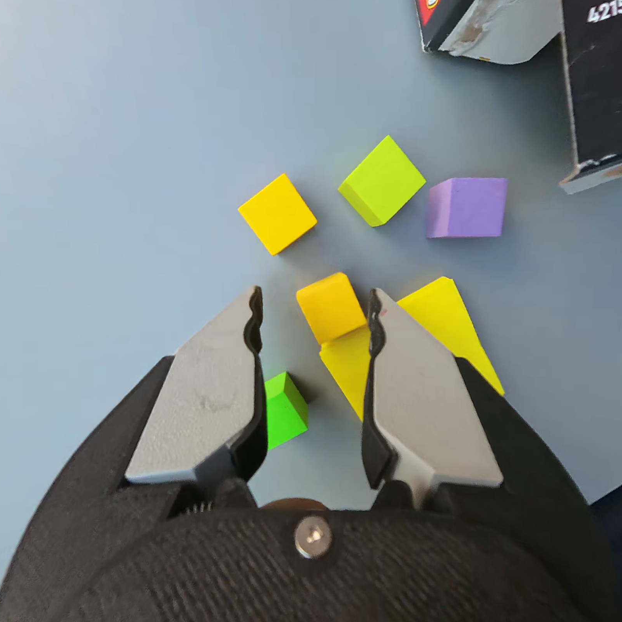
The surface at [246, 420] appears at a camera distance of 7.3 cm.
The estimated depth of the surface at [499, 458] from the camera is 6.4 cm.
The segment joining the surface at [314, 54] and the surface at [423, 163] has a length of 7.1 cm.
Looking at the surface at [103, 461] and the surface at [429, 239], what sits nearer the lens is the surface at [103, 461].
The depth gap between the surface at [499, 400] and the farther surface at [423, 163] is 8.2 cm.
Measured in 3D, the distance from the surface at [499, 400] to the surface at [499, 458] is 1.7 cm.
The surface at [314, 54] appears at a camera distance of 14.7 cm.
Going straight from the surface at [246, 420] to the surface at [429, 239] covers 13.7 cm.
